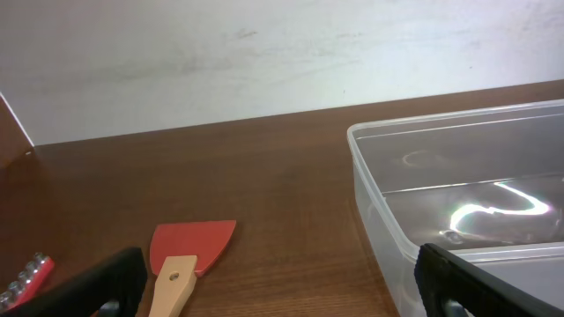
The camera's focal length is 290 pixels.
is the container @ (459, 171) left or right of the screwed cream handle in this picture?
right
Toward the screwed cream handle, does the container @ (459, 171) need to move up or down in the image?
down
